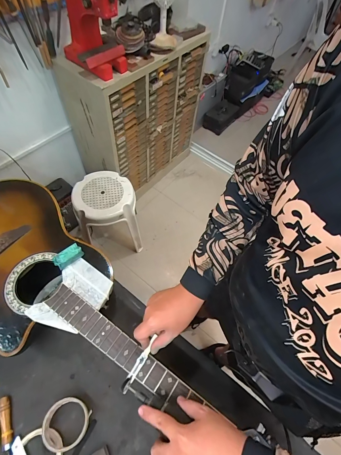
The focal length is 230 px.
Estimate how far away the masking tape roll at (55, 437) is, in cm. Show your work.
Opposite edges: (79, 399), (49, 451)
Real size across the line of sight ~ 12.3 cm
Size in pixels = sqrt((79 - 49)**2 + (451 - 399)**2) = 60 px
Depth = focal length * real size / size in pixels = 230 * 12.3 / 60 = 47.1 cm
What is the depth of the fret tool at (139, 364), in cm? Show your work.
Opposite edges: (156, 334), (122, 392)
Real size across the line of sight ~ 13.4 cm
Size in pixels = sqrt((156 - 122)**2 + (392 - 334)**2) = 67 px
Depth = focal length * real size / size in pixels = 230 * 13.4 / 67 = 46.0 cm
